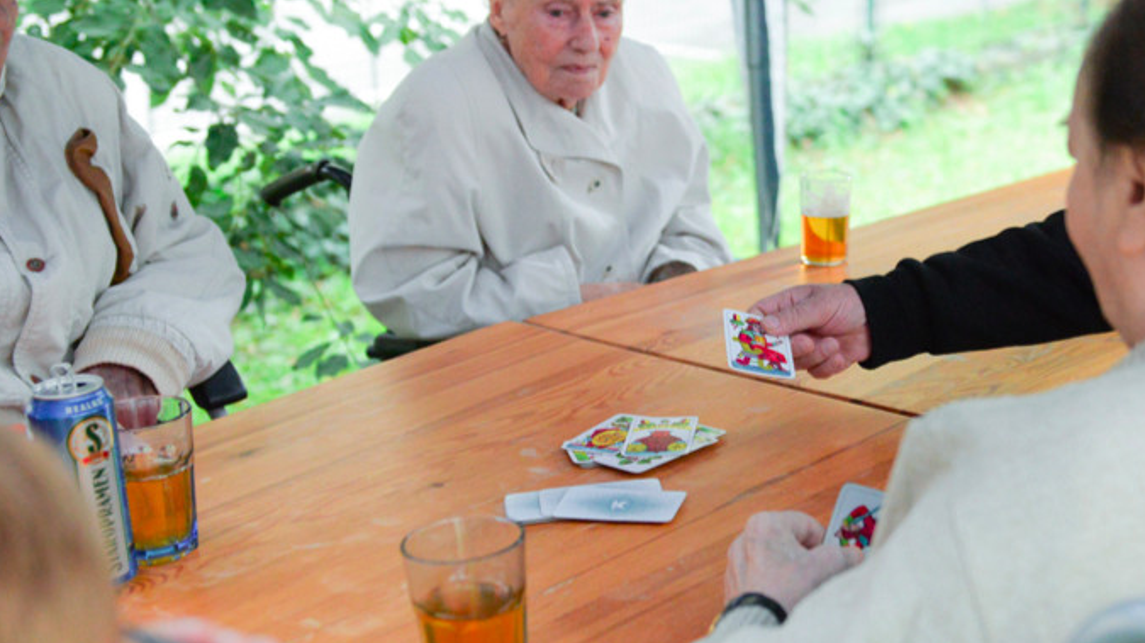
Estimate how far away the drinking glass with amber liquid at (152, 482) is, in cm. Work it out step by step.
Edges: (152, 395), (171, 562)
Physical size ≈ 18.8 cm
Apparent size = √((171 − 152)² + (562 − 395)²) = 168 px
Focal length ≈ 1430 px
Depth = focal length × physical size / apparent size = 1430 × 18.8 / 168 = 160.0 cm
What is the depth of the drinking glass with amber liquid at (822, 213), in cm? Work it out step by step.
Edges: (824, 171), (824, 267)
Physical size ≈ 19.0 cm
Apparent size = 267 − 171 = 96 px
Depth = focal length × physical size / apparent size = 1430 × 19.0 / 96 = 283.0 cm
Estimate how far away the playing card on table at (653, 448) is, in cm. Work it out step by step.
Edges: (596, 462), (698, 421)
Physical size ≈ 14.8 cm
Apparent size = √((698 − 596)² + (462 − 421)²) = 110 px
Depth = focal length × physical size / apparent size = 1430 × 14.8 / 110 = 192.4 cm
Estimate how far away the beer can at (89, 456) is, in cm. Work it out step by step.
Edges: (33, 383), (136, 571)
Physical size ≈ 22.1 cm
Apparent size = √((136 − 33)² + (571 − 383)²) = 214 px
Depth = focal length × physical size / apparent size = 1430 × 22.1 / 214 = 147.7 cm
